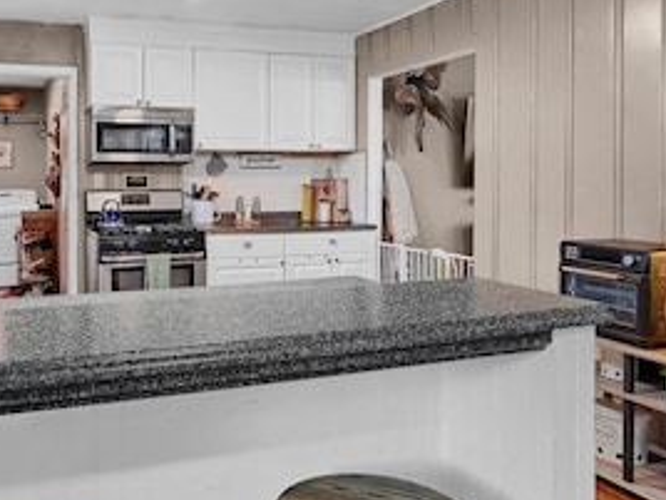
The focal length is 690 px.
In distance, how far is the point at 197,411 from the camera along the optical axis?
129 centimetres

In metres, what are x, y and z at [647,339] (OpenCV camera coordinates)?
(1.18, 0.33, 3.02)

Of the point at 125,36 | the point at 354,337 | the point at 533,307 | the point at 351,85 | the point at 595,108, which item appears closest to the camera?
the point at 354,337

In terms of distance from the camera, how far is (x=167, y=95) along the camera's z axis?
472cm

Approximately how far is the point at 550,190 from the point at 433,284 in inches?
101

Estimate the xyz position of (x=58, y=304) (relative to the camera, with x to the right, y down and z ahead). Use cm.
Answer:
(-51, 10, 121)

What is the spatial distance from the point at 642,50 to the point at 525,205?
101 cm

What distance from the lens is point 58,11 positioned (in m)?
4.24

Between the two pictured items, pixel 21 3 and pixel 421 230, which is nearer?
pixel 21 3

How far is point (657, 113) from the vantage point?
3243 mm

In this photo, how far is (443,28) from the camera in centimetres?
450

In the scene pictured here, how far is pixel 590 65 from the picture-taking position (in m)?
3.53

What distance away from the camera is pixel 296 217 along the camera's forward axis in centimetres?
566

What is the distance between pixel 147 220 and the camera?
4956mm

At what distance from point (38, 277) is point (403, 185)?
343cm

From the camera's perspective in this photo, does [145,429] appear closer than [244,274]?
Yes

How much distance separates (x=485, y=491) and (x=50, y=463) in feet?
2.85

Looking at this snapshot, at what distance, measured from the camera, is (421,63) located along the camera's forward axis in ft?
15.5

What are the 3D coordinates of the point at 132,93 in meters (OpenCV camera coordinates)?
(-1.42, -1.10, 4.58)

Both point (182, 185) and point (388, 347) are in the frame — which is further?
point (182, 185)

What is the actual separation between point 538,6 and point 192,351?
3.43m

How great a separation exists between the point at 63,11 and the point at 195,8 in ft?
2.94

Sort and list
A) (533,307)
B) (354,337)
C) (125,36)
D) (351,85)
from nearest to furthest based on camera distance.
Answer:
(354,337), (533,307), (125,36), (351,85)
